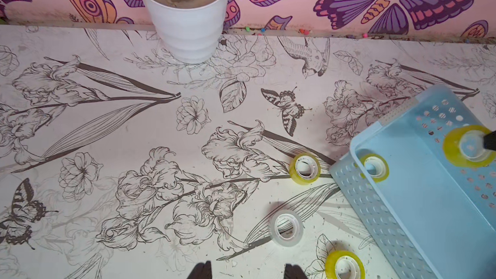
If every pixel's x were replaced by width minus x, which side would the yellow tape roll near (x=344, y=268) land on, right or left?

left

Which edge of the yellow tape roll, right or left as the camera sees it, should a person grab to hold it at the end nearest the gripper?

left

